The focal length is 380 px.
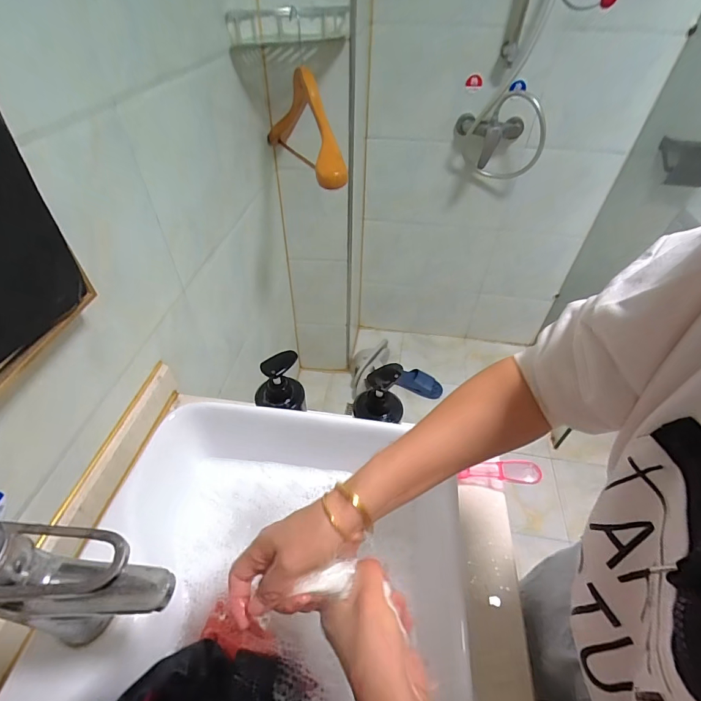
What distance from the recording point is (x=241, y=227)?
46.68 inches

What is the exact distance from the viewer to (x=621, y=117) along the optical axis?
1219mm

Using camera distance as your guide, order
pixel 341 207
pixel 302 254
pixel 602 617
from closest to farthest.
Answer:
pixel 602 617, pixel 341 207, pixel 302 254

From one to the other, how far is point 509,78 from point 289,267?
923 mm

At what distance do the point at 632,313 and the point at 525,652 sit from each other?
0.424 metres

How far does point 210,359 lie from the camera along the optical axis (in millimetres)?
1470

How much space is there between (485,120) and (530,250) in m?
0.579

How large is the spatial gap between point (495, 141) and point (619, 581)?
55.64 inches

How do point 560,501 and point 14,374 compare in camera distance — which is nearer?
point 14,374

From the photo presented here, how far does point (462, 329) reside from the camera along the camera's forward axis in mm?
1901

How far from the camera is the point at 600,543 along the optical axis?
0.248 meters

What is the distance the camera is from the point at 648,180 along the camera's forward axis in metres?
1.337

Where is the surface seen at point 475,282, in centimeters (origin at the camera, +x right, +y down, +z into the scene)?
(57.0, -30.8, 173.6)

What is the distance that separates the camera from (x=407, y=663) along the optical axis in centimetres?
25.2

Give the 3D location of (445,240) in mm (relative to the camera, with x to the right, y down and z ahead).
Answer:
(397, -461, 1591)

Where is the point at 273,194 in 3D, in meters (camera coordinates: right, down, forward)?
(-0.226, -0.460, 1.121)

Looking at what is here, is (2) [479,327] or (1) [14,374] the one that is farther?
(2) [479,327]

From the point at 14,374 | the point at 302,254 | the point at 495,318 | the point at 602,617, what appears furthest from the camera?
the point at 495,318

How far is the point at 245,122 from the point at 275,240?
40.0 centimetres

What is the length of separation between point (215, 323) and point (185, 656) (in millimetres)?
1167

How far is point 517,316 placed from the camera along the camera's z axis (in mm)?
1811

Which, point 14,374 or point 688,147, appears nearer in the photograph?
point 14,374

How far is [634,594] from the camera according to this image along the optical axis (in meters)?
0.236
